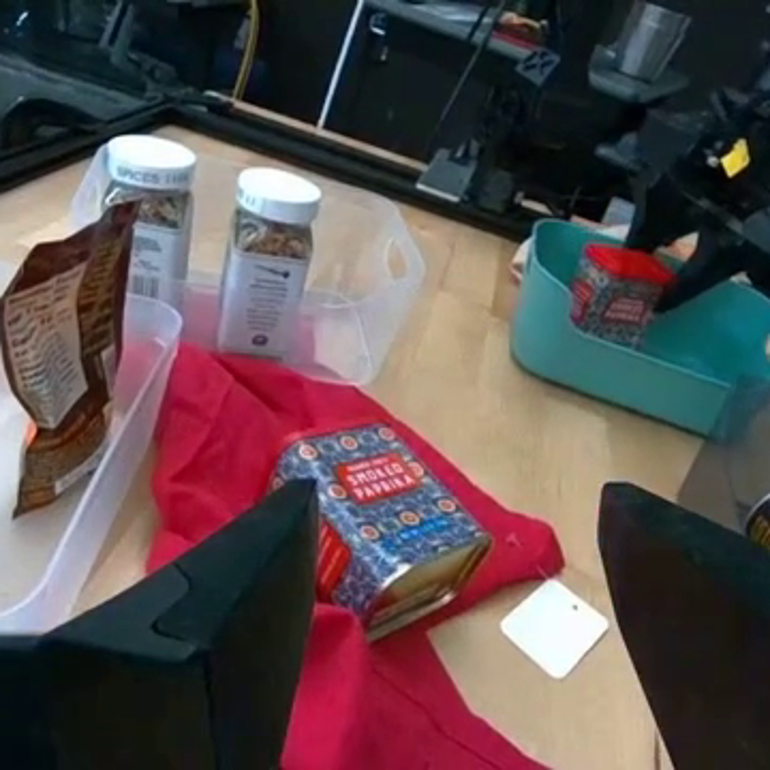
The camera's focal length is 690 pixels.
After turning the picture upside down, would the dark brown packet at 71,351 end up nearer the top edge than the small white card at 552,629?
No
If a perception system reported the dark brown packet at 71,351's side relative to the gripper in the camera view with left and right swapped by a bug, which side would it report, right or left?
Right
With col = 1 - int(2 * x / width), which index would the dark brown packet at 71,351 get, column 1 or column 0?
Column 1
